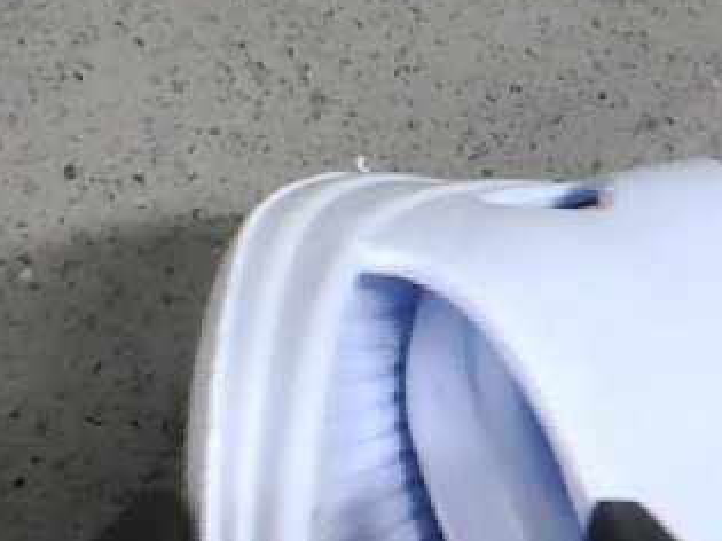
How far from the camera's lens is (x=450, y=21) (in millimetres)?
305

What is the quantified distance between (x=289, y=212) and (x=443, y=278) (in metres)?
0.024

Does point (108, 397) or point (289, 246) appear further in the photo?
point (108, 397)

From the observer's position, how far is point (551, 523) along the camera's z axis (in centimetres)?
14.5

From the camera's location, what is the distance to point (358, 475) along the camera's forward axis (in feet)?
0.488

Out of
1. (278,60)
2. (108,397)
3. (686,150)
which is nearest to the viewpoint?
(108,397)

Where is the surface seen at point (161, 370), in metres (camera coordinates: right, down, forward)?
(-0.040, 0.020, 0.229)

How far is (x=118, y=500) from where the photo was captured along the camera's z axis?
0.215 m

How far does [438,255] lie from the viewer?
0.146 metres

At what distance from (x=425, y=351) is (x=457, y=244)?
0.055ft

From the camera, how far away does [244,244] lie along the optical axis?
0.147 metres

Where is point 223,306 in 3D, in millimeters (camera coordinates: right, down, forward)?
(-17, 4, 138)

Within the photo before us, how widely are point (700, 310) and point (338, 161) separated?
0.131 metres

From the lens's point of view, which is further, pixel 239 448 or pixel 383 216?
pixel 383 216

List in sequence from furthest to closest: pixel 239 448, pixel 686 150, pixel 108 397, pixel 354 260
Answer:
pixel 686 150 > pixel 108 397 > pixel 354 260 > pixel 239 448

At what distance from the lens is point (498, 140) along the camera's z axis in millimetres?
297

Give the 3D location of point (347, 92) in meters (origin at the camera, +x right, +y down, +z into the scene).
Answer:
(-0.003, -0.044, 0.279)

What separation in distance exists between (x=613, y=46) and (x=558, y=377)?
21.6 cm

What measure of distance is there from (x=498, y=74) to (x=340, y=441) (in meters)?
0.180

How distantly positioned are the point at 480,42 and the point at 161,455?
14.8cm

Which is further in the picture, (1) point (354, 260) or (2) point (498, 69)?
(2) point (498, 69)

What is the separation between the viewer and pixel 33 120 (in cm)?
23.7

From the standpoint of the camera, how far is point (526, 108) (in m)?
0.306
